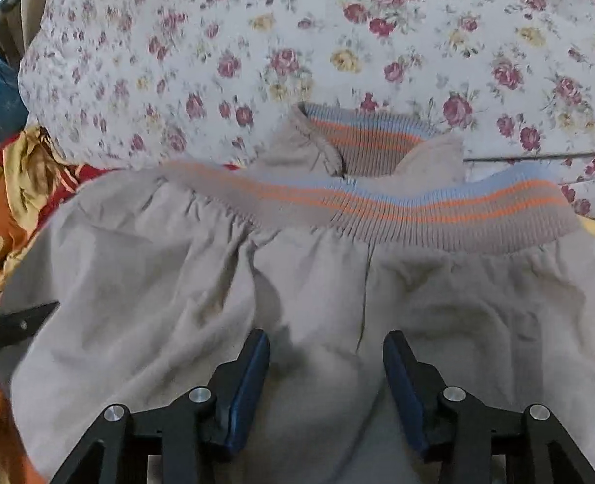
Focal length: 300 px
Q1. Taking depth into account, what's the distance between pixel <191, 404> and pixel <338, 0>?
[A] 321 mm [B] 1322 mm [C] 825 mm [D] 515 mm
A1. A

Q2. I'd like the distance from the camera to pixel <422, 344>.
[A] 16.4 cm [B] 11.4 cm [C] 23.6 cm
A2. B

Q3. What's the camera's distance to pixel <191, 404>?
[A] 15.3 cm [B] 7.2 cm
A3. B

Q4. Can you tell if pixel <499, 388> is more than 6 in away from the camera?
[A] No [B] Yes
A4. A

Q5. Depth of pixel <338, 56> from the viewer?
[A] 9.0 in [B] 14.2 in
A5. A

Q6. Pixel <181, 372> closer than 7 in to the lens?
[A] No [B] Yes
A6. B

